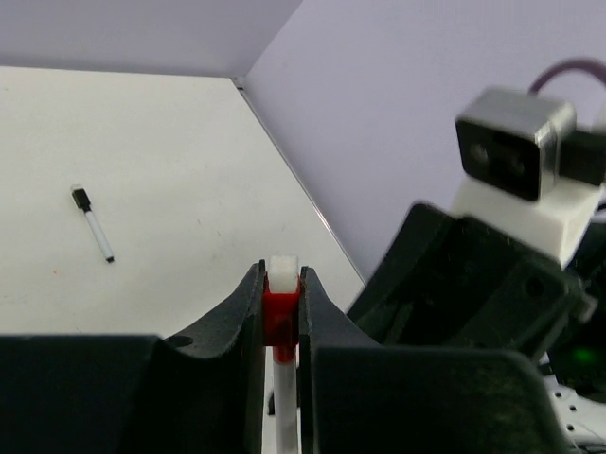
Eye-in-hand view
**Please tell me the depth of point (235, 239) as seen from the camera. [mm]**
624 mm

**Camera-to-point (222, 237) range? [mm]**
609 mm

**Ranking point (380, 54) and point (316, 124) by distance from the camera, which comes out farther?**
point (316, 124)

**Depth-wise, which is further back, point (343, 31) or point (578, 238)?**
point (343, 31)

